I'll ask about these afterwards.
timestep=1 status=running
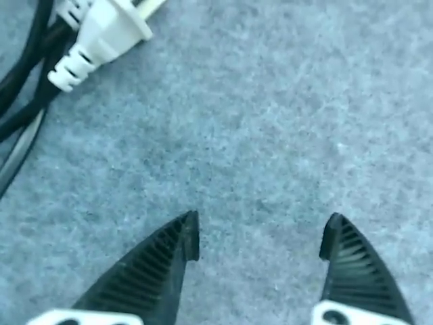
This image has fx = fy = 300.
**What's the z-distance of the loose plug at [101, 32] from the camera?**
9.8 centimeters.

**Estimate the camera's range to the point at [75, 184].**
11.6 centimeters.

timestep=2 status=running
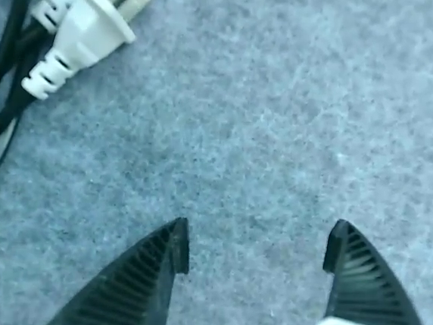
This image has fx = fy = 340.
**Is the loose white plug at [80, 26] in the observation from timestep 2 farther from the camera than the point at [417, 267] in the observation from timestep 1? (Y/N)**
N.

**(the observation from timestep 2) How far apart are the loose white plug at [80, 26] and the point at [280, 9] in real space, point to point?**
6.9 centimeters.

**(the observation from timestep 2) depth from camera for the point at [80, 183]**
11.8 centimeters.

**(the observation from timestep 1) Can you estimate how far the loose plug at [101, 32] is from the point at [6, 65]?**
4.4 centimeters.

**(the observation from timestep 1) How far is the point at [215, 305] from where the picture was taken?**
12.1 centimeters.

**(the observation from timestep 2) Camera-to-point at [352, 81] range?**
12.6 centimeters.

